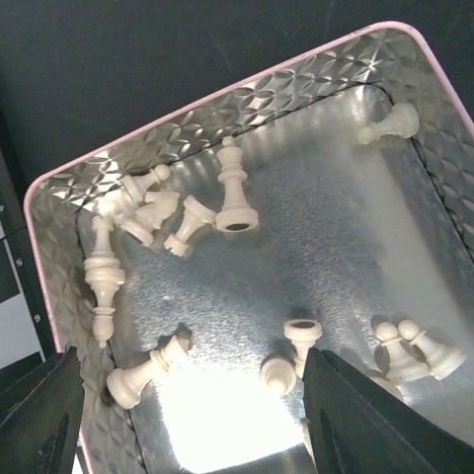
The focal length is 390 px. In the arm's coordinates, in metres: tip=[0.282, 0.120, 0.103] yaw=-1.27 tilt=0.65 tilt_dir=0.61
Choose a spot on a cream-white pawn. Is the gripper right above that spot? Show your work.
Cream-white pawn: at (443, 357)
Where the gripper would land: (235, 339)
Gap right in the picture ≈ 0.083 m
Gap up in the picture ≈ -0.005 m
Picture right, in the arm's axes = (cos(yaw), sin(yaw)) = (cos(-1.27), sin(-1.27)) = (0.296, -0.955)
Picture up, in the arm's axes = (-sin(yaw), cos(yaw)) = (0.955, 0.296)
Move = gap right * picture right + gap up * picture up = 0.083 * (0.296, -0.955) + (-0.005) * (0.955, 0.296) = (0.020, -0.081) m
Goal = tip + move = (0.282, 0.120) + (0.020, -0.081) = (0.302, 0.039) m
Distance to move = sqrt(0.020^2 + (-0.081)^2) = 0.083 m
Lined up (within 0.02 m)? 0.083 >= 0.02, so no
